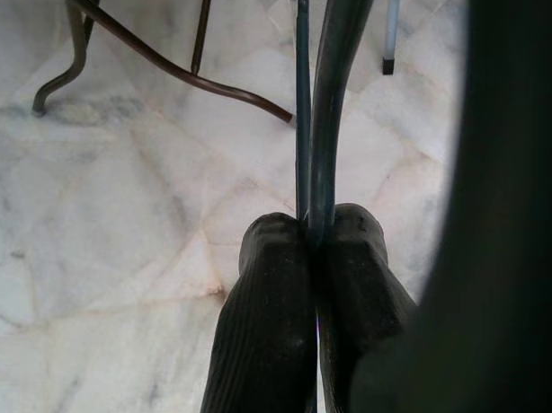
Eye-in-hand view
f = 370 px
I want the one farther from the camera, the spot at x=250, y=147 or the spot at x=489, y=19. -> the spot at x=250, y=147
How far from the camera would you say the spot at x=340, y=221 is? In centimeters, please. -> 8.5 cm
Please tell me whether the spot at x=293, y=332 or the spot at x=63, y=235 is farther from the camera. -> the spot at x=63, y=235
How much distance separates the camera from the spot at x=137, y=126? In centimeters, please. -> 85.4 cm
